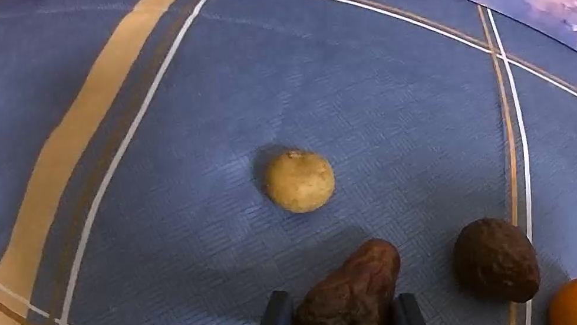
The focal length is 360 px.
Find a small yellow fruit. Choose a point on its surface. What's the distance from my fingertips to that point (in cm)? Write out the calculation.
Where the fingertips would meet: at (337, 299), depth ≈ 13.1 cm
Small yellow fruit: at (301, 183), depth ≈ 13.2 cm
Forward = object depth − fingertip depth = 13.2 − 13.1 = 0.1 cm
Right of the fingertips ≈ -1.3 cm
Down from the fingertips ≈ -4.3 cm
Straight-line distance = √(forward² + right² + down²) = √(0.1² + (-1.3)² + (-4.3)²) = 4.5 cm
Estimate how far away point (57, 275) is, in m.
0.112
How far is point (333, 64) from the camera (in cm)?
18.0
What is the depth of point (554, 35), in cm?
25.2
